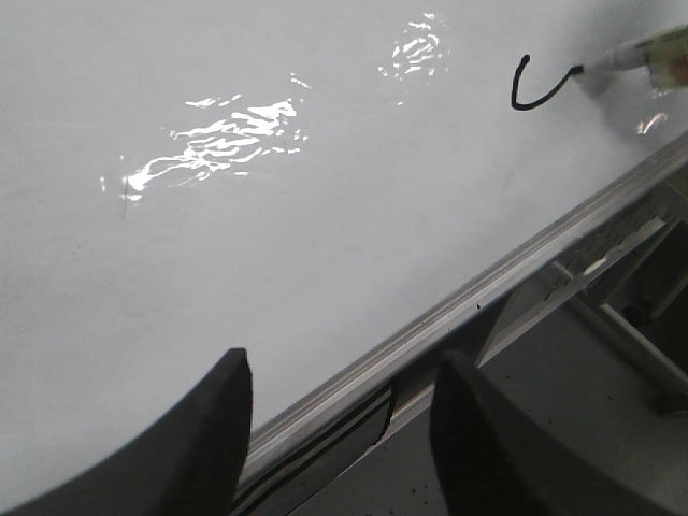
- point 89,281-point 593,297 closer to camera: Point 89,281
- point 350,158 compared to point 103,220, nearer: Point 103,220
- point 103,220 distance from point 89,281: 0.025 meters
- point 223,55 camera depth: 0.223 meters
- estimated depth of point 489,405: 0.089 meters
- depth of point 3,151: 0.193 meters
- point 223,55 → point 593,297 length: 1.115 meters
- point 3,151 ↔ point 350,158 distance: 0.141 meters
